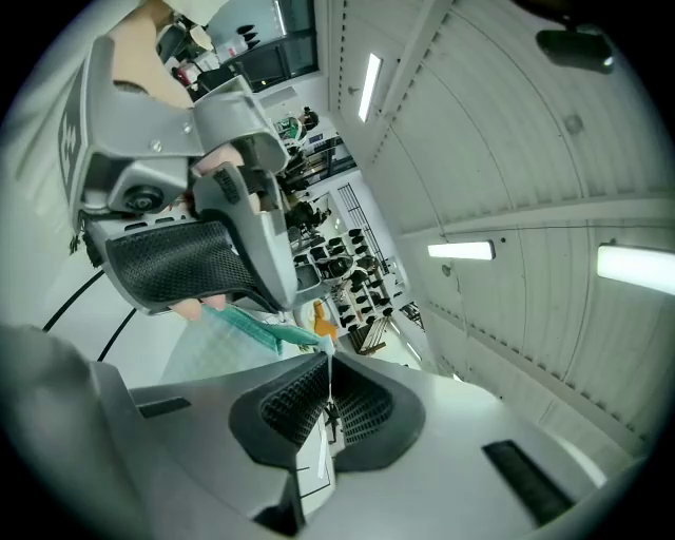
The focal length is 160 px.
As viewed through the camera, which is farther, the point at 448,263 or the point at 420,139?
the point at 448,263

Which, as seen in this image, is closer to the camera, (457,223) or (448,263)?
(457,223)

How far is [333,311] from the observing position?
3.55 metres

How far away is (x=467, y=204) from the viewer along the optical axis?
1552mm

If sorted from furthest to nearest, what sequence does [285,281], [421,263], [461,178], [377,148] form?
1. [421,263]
2. [377,148]
3. [461,178]
4. [285,281]

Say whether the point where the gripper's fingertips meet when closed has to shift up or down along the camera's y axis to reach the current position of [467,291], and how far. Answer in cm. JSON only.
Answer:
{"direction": "down", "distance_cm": 24.1}

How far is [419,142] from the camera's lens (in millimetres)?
1752

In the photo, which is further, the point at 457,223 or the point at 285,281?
the point at 457,223

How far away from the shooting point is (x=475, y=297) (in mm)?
2054

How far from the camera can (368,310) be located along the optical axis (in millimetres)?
3375

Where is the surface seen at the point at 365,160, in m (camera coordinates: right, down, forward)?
(0.767, -2.699, 3.298)

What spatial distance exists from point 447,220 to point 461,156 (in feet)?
3.17

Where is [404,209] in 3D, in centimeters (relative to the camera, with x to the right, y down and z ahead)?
(149.8, -136.1, 305.8)

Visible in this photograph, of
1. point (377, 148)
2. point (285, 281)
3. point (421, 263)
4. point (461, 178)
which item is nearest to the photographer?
point (285, 281)

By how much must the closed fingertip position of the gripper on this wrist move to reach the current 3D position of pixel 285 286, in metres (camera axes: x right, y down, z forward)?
(-0.030, -0.043, 0.014)

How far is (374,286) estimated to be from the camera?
326.5 cm

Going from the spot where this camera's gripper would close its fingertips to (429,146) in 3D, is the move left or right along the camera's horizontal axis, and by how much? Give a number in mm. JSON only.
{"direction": "right", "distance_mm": 1314}

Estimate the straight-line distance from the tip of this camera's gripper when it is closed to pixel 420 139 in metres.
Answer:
2.81

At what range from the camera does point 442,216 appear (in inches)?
82.98

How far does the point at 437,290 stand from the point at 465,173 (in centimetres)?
248.8

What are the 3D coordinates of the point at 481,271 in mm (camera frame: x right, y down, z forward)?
(2081, -34, 1766)

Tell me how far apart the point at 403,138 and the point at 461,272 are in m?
2.37

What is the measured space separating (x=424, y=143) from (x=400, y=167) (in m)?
0.81

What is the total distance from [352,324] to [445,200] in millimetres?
2921

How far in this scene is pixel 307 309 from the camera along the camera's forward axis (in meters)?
2.96

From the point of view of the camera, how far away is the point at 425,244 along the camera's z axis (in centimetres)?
289.2

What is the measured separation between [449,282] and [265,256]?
3.35m
